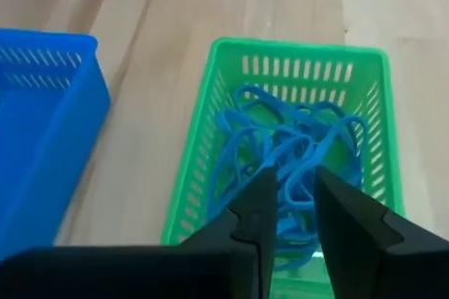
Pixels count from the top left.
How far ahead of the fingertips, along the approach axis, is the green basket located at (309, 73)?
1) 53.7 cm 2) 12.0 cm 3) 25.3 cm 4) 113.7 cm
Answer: 2
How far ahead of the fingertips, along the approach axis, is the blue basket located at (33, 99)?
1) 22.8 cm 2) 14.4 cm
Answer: 2
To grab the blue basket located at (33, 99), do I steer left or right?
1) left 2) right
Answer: 1
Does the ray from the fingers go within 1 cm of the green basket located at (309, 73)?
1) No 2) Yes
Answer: 1
